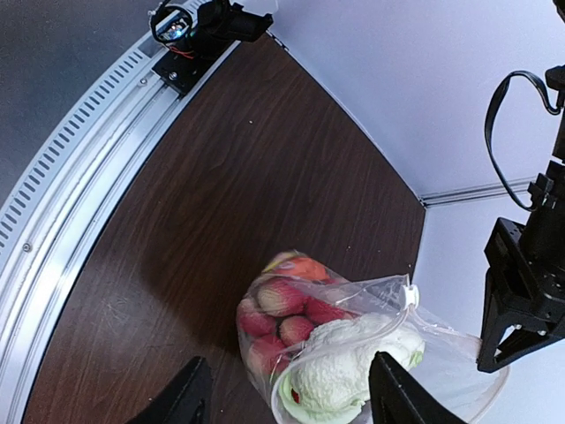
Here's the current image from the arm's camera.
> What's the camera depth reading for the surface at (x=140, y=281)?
35.0 centimeters or so.
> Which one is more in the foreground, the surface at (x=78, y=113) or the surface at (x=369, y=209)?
It's the surface at (x=78, y=113).
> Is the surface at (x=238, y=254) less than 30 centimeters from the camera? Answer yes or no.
no
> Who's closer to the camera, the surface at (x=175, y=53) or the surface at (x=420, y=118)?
The surface at (x=175, y=53) is nearer.
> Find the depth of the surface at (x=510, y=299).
12.9 centimeters from the camera.
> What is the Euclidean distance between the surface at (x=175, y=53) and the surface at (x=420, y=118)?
About 55.4 centimeters.
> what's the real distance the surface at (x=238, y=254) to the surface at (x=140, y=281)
Somewhere around 15.4 centimeters.
